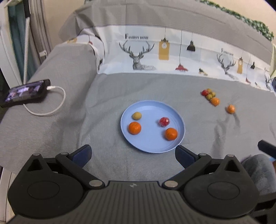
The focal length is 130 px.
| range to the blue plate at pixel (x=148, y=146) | 13.7 inches |
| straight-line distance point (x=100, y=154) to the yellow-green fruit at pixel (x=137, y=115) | 6.4 inches |
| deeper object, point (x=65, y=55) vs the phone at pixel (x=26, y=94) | point (x=65, y=55) |
